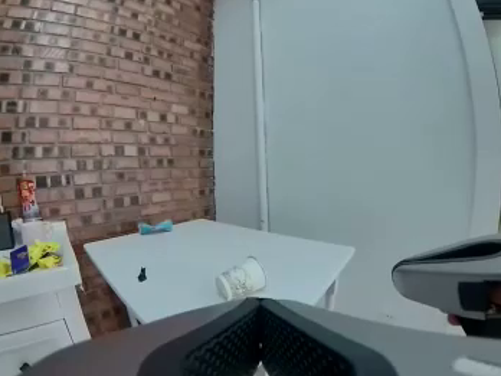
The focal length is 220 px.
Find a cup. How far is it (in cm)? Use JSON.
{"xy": [245, 278], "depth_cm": 40.8}
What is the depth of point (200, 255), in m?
0.637
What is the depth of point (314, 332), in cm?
6.5
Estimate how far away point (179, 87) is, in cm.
112.0
